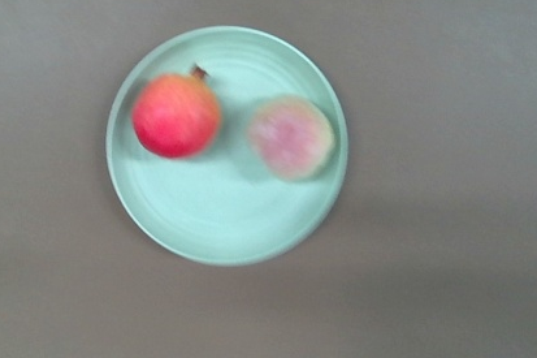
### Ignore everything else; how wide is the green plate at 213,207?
0.226 m.

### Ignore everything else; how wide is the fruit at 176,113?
0.077 m.

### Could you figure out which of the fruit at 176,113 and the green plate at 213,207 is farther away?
The green plate.

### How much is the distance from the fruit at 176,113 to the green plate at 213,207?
0.119 m.

